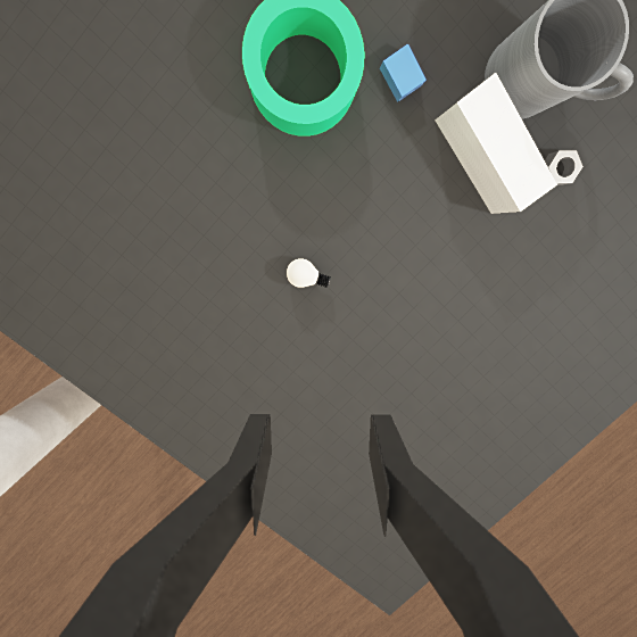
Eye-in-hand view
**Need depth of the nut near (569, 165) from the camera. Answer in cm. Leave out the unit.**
40.8

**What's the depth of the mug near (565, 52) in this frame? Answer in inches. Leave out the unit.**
14.7

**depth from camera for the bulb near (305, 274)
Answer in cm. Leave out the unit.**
39.8

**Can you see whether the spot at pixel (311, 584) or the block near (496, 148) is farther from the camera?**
spot at pixel (311, 584)

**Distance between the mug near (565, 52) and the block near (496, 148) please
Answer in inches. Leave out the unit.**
5.2

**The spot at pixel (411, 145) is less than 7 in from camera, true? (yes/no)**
no

